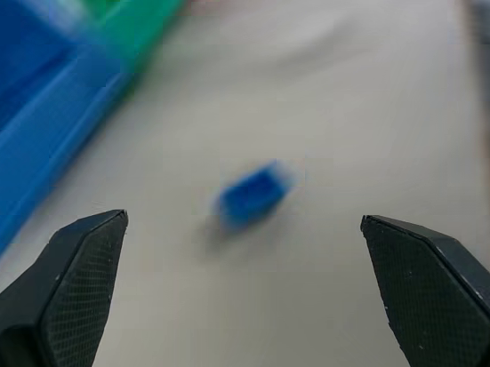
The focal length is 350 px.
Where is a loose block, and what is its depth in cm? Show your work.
Location: (253, 193)
Edge pixels: (219, 219), (286, 176)
Size in pixels = sqrt((286 - 219)**2 + (219 - 176)**2) = 80 px
Actual size ~ 3.9 cm
Depth = focal length * actual size / size in pixels = 350 * 3.9 / 80 = 17.1 cm
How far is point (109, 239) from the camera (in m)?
0.087
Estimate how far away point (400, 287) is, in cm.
8.1
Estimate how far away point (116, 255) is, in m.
0.094
